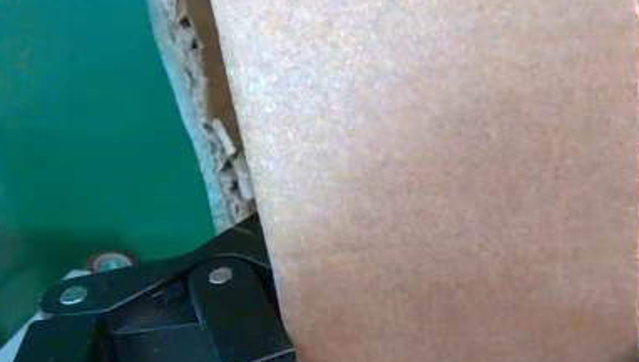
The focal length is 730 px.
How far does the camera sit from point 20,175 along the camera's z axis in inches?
44.59

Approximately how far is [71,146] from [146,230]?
16.0 cm

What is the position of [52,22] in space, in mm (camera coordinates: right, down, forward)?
(-319, -193, 930)

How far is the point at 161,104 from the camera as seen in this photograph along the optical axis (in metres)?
0.959

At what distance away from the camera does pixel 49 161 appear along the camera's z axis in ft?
3.599

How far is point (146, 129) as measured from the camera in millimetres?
995

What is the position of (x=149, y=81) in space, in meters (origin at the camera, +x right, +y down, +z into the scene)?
(-0.207, -0.125, 0.941)

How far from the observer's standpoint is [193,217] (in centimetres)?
107.1

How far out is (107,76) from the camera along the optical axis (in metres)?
0.957

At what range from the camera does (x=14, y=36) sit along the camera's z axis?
37.94 inches

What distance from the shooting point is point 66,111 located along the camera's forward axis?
102.2 centimetres

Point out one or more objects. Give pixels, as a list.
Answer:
- tan panel (447, 44)
